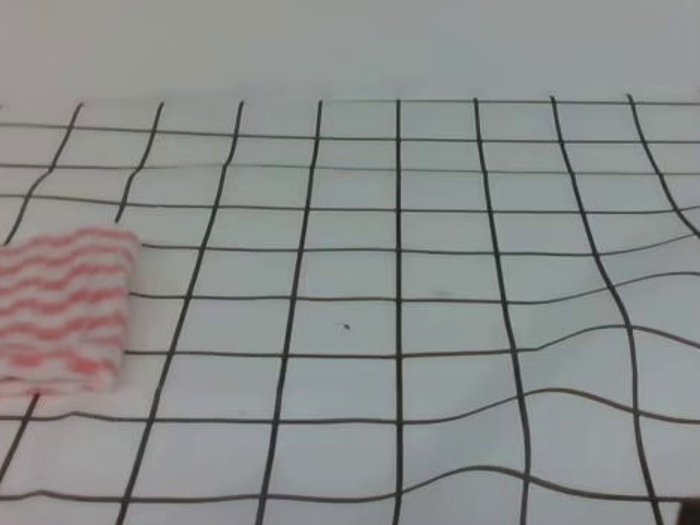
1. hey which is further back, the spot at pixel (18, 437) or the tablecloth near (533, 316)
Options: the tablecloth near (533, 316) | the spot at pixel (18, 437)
the tablecloth near (533, 316)
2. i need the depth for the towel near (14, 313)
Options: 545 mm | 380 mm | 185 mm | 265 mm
380 mm
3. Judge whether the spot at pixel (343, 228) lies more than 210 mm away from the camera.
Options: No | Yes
Yes
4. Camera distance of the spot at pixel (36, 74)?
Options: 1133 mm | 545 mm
545 mm
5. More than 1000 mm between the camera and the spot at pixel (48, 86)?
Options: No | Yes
No
